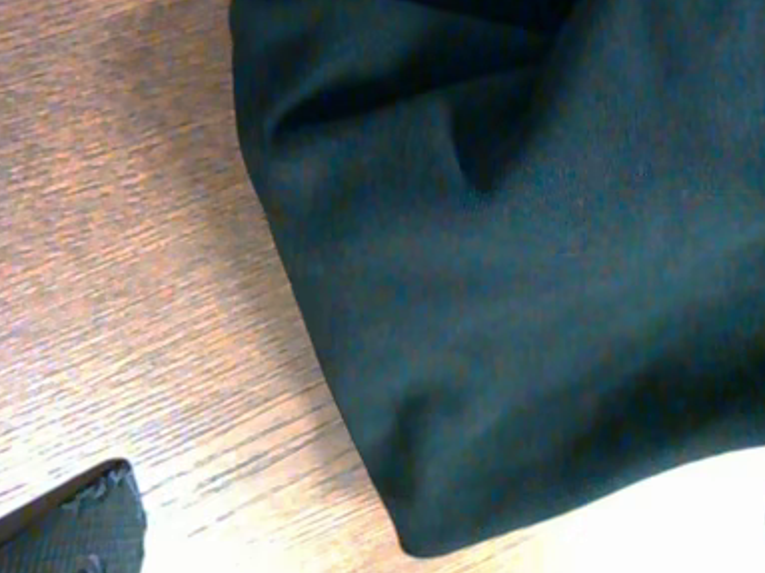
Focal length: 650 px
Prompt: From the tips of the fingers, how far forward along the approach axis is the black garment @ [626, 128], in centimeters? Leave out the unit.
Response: 9.0

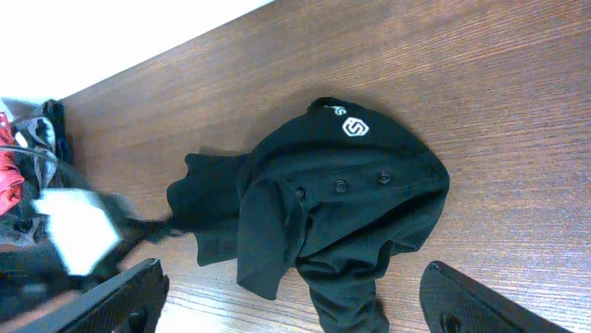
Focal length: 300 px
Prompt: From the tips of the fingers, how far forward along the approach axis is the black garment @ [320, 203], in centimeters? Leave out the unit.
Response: 18.3

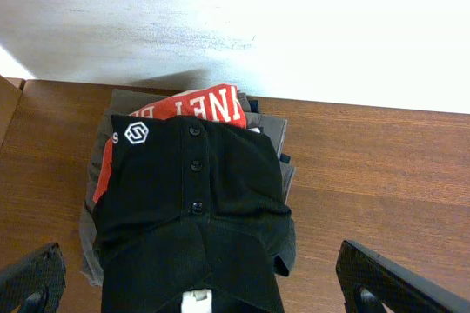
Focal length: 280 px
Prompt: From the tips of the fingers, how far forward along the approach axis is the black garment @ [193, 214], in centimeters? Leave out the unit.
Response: 14.5

